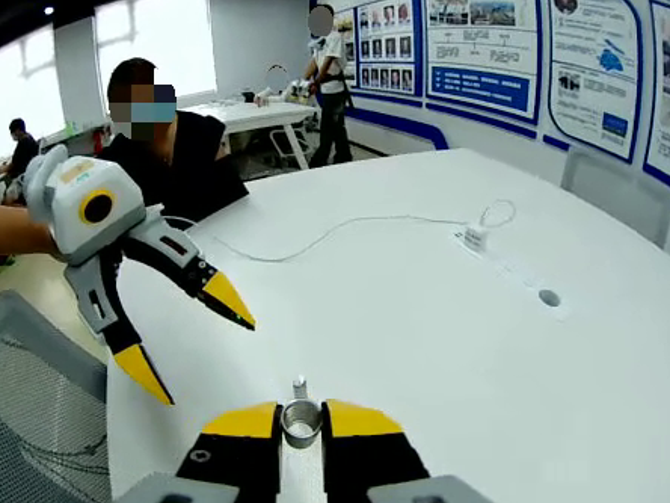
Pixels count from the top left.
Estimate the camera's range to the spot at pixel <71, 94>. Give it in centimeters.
approx. 284.4 cm
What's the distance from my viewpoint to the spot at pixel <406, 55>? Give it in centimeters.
approx. 266.0 cm
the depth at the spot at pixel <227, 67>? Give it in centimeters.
approx. 380.7 cm
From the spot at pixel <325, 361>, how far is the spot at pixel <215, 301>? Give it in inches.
approx. 6.4 in
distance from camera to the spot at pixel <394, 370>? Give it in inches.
approx. 12.6 in
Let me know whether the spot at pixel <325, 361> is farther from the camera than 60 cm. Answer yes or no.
no
